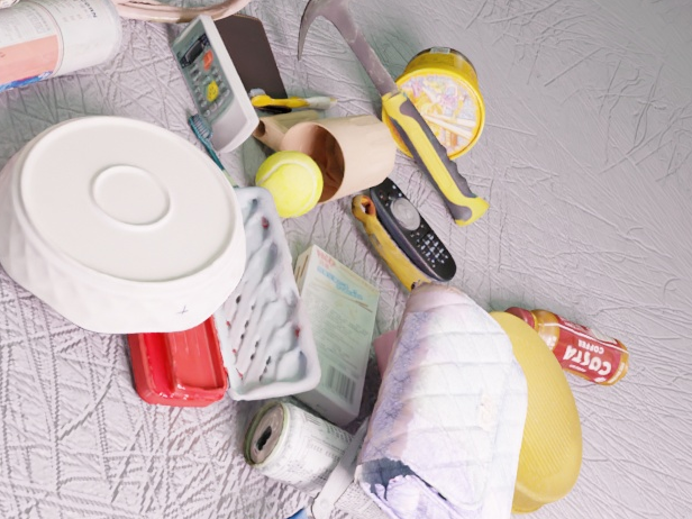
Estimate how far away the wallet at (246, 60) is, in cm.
110.1
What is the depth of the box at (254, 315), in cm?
85.3
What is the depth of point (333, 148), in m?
1.02
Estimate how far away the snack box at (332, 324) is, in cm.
93.8
